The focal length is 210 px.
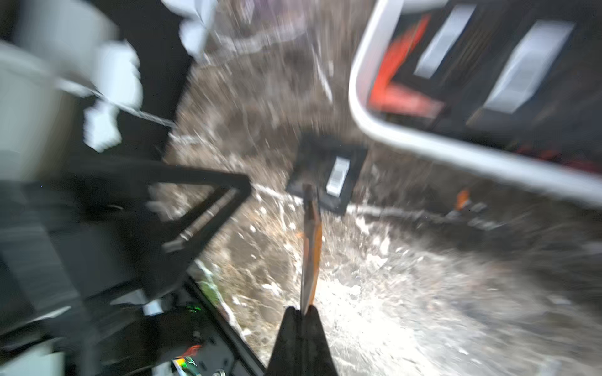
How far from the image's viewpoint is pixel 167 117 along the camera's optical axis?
0.48m

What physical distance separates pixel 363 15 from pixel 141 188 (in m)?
0.30

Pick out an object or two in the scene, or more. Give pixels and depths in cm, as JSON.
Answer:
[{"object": "white storage box", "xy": [423, 142], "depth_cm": 14.9}]

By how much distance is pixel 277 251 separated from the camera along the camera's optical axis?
0.912ft

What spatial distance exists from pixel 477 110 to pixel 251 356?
1.117ft

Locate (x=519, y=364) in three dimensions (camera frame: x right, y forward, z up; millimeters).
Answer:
(163, 154, -118)

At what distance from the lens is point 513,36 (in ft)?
0.45

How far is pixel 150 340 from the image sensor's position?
26.1 centimetres

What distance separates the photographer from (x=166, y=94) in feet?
1.52

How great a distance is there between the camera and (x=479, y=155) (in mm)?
132

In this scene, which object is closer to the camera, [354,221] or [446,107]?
[446,107]

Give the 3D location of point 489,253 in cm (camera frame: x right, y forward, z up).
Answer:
(15.5, 17.0, -4.6)

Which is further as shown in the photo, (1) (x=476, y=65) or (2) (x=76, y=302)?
(1) (x=476, y=65)

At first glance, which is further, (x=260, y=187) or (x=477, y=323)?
(x=260, y=187)

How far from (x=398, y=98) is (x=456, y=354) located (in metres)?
0.20

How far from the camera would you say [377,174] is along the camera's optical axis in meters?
0.22

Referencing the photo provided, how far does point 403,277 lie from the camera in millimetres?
199

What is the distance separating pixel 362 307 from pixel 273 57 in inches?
13.64
